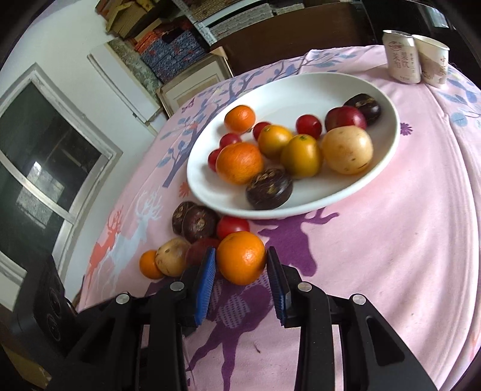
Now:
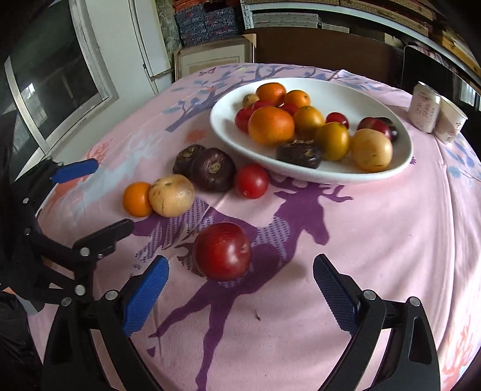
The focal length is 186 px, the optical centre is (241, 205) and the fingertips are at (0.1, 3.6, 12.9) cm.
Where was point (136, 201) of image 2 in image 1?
[149, 267]
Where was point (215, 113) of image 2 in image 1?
[191, 162]
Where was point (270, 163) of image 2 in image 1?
[237, 214]
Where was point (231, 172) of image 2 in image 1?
[215, 224]
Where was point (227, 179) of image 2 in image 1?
[213, 231]
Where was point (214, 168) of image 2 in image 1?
[199, 225]
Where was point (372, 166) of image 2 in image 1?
[356, 169]
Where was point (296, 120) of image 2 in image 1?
[261, 146]
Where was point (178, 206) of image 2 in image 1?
[179, 267]
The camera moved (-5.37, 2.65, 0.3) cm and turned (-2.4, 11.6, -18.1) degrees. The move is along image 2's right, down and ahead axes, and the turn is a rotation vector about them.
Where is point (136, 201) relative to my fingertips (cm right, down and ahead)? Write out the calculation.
In image 1: (149, 267)
Lens distortion: too large to triangulate
Depth ≈ 14.8 cm
Right of the camera ≈ -9.5 cm
Down from the camera ≈ -0.3 cm
Offset = (right, down, depth) − fingertips = (-9.5, -0.3, 14.8) − (0.1, 3.6, 12.9) = (-9.6, -3.9, 1.9) cm
Would the fingertips close on that exact spot? no
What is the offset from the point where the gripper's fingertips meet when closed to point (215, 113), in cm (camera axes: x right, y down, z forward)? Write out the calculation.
In image 1: (191, 162)
Lens distortion: small
Corrected for the turn = (191, 162) rotated by (2.4, -11.6, 18.1) degrees = (167, 130)
Disparity in x = 167 − 215 = -48 px
Pixels from centre = 167 − 241 = -74 px
Depth = (focal length × move right − pixels from centre × move ahead) / disparity = (186 × (-5.37) − (-74) × 0.3) / (-48) = (-998.82 − (-22.2)) / (-48) = -976.62 / (-48) = 20.3 cm
Right of the camera ≈ -3.2 cm
Down from the camera ≈ -11.0 cm
Offset = (right, down, depth) − fingertips = (-3.2, -11.0, 20.3) − (0.1, 3.6, 12.9) = (-3.3, -14.6, 7.4) cm
Would the fingertips close on that exact spot? no
